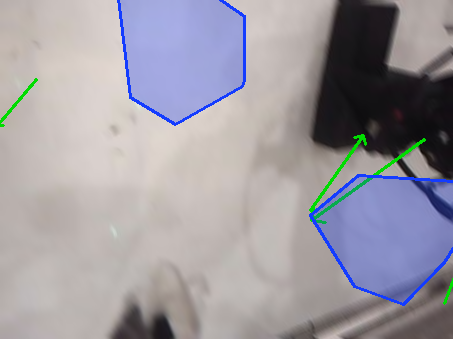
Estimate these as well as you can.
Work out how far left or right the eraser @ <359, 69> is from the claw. Something like 133 mm to the right.
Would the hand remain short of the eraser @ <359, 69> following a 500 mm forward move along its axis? Nope.
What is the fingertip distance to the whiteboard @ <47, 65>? The gap is 209 mm.
